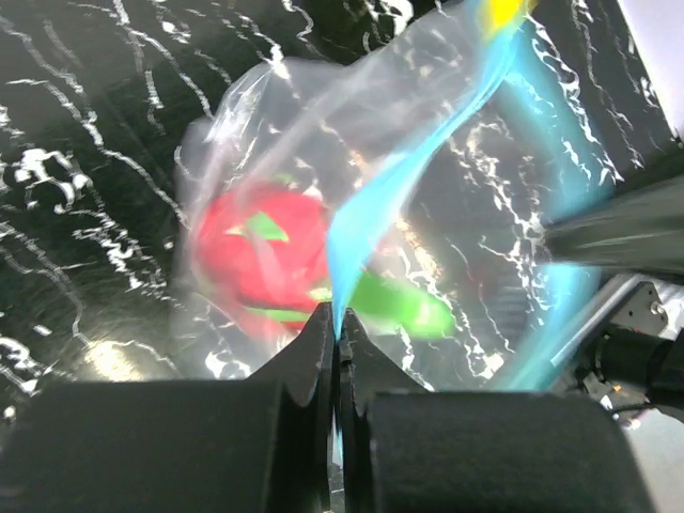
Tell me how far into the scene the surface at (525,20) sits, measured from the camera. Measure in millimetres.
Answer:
421 millimetres
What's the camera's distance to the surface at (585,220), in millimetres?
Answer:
140 millimetres
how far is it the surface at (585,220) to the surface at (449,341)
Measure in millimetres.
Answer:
285 millimetres
